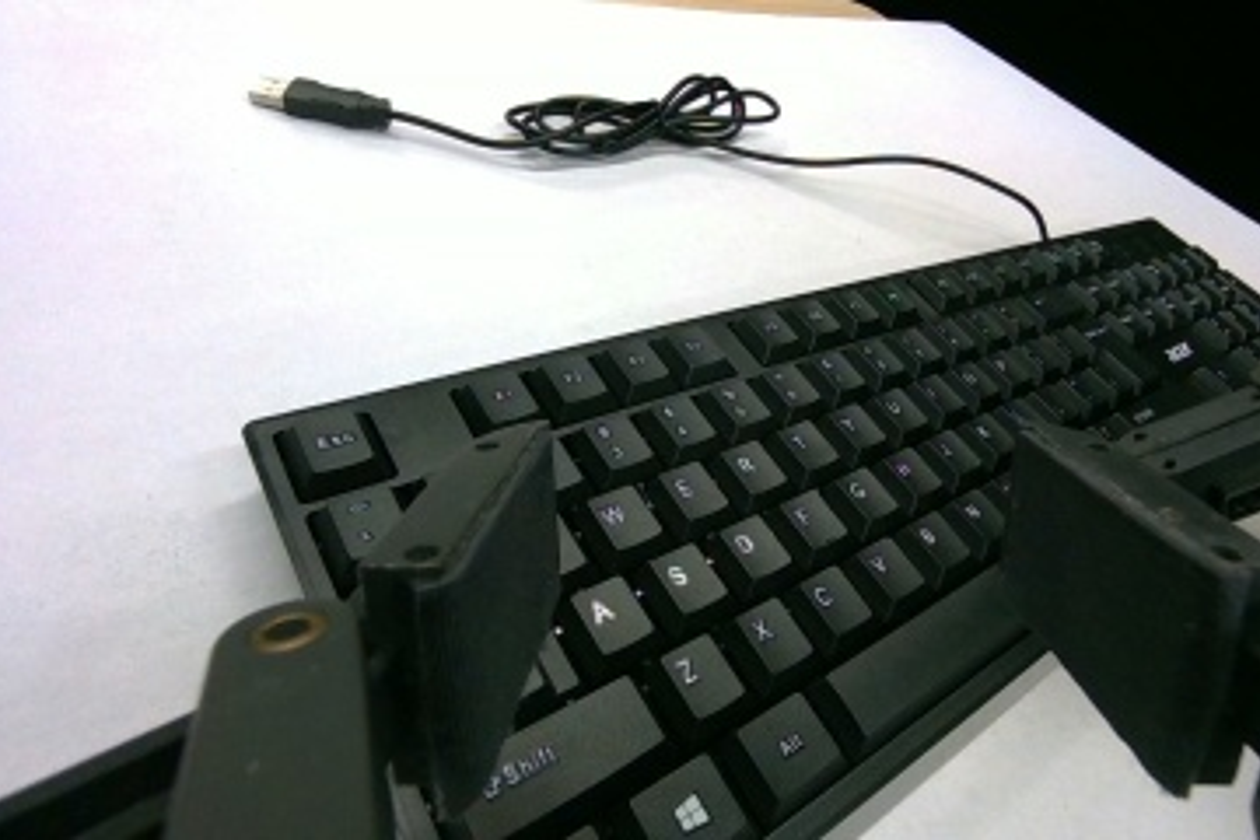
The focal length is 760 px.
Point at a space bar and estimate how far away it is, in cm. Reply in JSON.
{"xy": [936, 652], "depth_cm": 17.0}
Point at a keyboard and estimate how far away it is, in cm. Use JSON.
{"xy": [785, 628], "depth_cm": 16.2}
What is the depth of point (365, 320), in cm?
21.4
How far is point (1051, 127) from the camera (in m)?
0.524
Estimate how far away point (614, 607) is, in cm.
15.2
